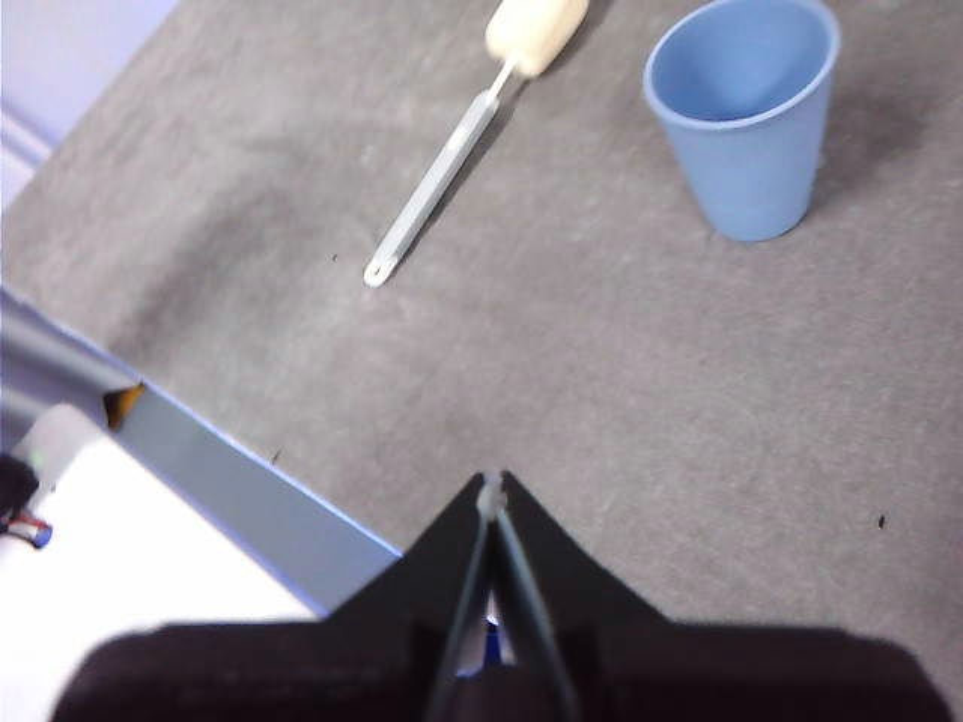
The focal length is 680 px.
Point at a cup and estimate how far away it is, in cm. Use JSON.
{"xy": [738, 78], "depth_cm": 35.3}
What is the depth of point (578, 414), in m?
0.382
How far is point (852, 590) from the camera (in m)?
0.296
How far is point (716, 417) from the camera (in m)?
0.350
